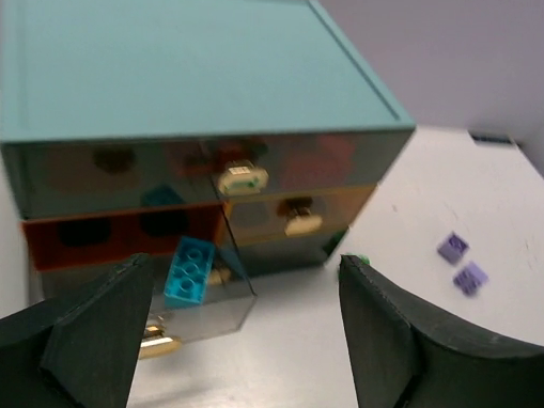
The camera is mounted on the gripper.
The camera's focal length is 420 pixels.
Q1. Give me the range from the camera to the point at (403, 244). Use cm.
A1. 61.7 centimetres

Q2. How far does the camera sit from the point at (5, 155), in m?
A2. 0.251 metres

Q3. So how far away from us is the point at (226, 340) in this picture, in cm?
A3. 44.7 centimetres

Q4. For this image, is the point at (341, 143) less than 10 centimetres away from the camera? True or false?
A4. false

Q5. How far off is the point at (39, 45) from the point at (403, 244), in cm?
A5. 51.0 centimetres

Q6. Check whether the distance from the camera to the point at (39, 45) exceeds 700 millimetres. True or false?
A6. false

